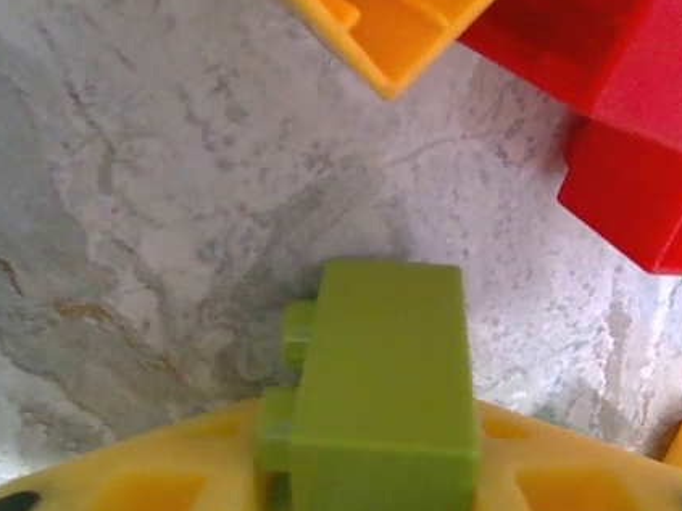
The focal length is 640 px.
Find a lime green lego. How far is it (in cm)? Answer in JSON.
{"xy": [373, 439], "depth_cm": 6.5}
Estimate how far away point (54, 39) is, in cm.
6.3
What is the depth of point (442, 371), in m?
0.073
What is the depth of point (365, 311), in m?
0.080
